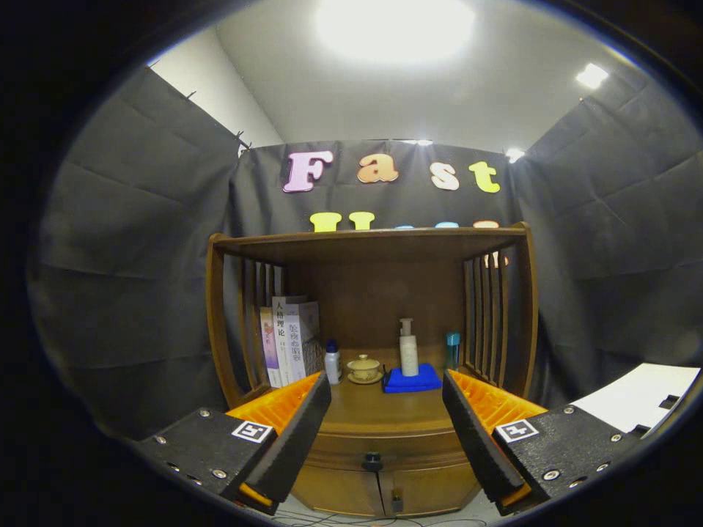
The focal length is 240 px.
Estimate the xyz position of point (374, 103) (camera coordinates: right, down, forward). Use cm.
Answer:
(15.1, -189.0, 193.8)

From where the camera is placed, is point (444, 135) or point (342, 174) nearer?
point (342, 174)

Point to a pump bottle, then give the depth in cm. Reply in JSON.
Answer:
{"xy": [408, 349], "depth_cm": 57.3}

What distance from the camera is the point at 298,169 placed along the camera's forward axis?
3.882 ft

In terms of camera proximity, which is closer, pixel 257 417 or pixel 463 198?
pixel 257 417

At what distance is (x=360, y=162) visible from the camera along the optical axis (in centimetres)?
112.7

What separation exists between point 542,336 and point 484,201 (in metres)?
0.828

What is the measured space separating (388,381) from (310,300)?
1.155 feet

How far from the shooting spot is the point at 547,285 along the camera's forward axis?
34.20 inches

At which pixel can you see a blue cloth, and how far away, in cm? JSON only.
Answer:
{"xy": [412, 380], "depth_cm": 51.4}

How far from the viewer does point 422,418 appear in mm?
350

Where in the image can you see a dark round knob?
[372, 461]

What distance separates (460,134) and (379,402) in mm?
2771

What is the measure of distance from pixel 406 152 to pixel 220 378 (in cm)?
128.0

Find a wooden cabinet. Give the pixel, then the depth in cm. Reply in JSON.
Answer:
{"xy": [372, 292], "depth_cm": 69.6}

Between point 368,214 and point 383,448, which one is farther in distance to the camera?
point 368,214

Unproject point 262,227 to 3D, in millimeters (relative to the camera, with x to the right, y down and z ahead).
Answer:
(-460, -210, 1159)

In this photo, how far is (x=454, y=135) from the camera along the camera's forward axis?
2.095 metres

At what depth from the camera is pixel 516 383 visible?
0.297m

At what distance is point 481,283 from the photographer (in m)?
0.515

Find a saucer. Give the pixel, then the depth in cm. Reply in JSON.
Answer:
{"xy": [367, 381], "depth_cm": 54.6}

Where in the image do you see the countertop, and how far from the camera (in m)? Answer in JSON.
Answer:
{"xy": [379, 413], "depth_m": 0.393}

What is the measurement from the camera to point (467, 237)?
34.2 cm
